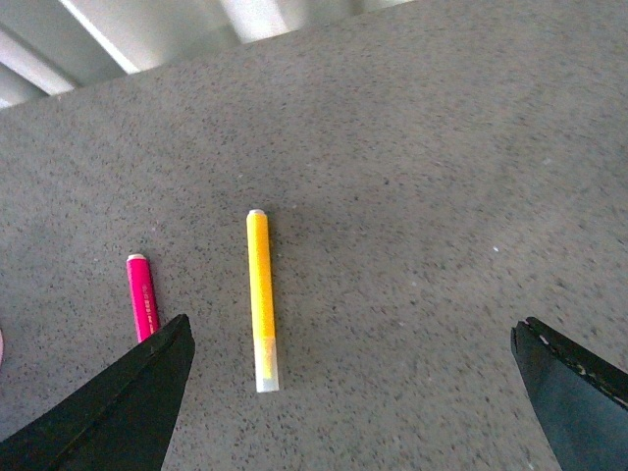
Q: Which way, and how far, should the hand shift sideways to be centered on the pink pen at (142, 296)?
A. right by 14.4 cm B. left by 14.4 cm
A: B. left by 14.4 cm
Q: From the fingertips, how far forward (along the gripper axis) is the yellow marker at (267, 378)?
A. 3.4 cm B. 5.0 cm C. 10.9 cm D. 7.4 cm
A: C. 10.9 cm
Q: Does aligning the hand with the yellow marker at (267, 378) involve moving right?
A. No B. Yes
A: A. No
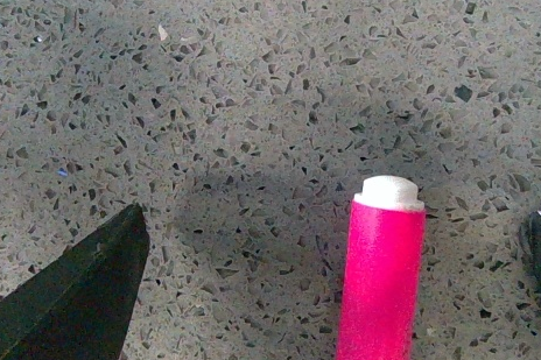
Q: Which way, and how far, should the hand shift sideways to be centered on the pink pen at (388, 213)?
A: right by 1.2 cm
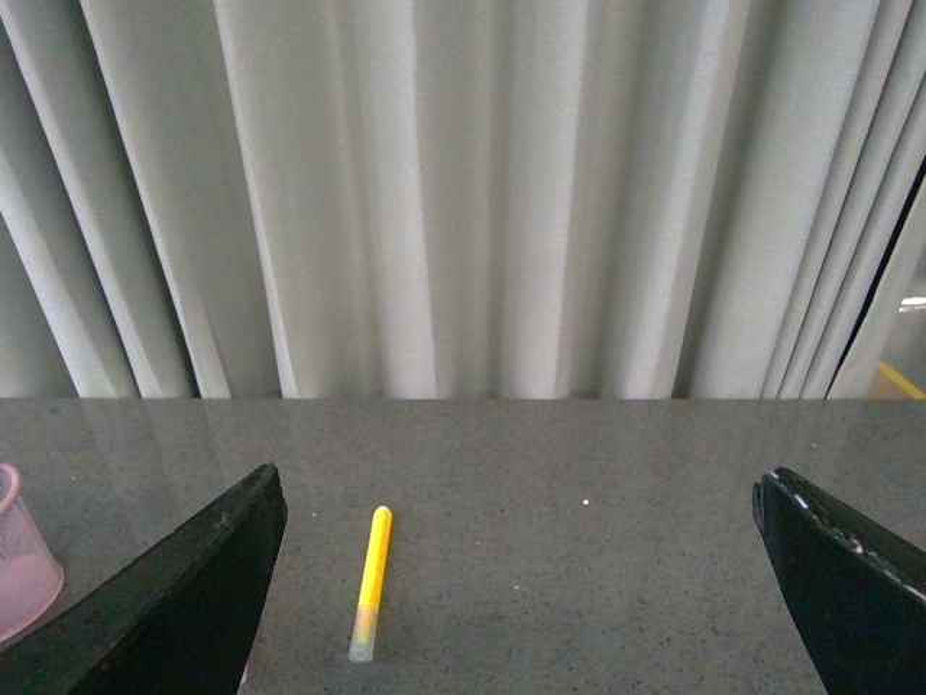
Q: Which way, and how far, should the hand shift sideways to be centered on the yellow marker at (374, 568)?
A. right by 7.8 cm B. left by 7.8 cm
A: B. left by 7.8 cm
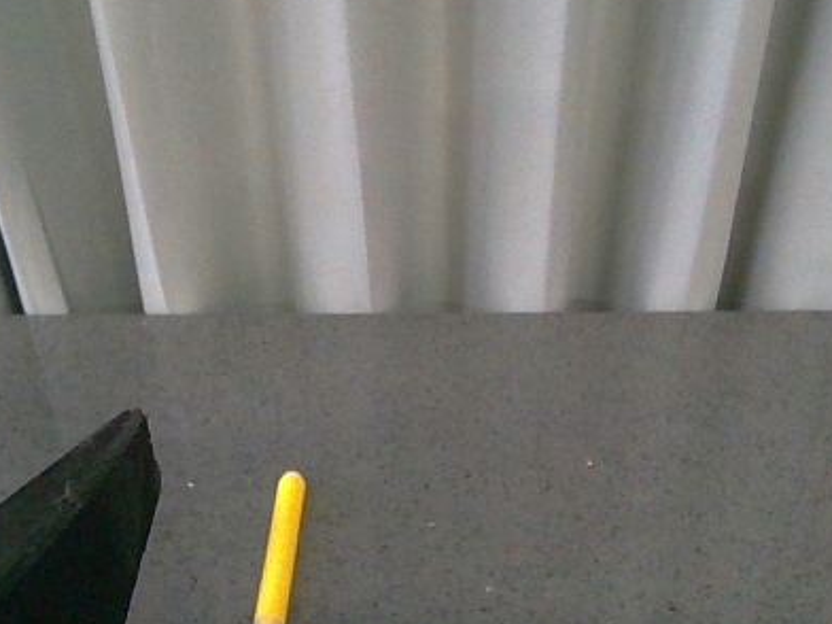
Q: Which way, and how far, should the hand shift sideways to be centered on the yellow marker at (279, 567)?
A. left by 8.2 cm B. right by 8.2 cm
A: A. left by 8.2 cm
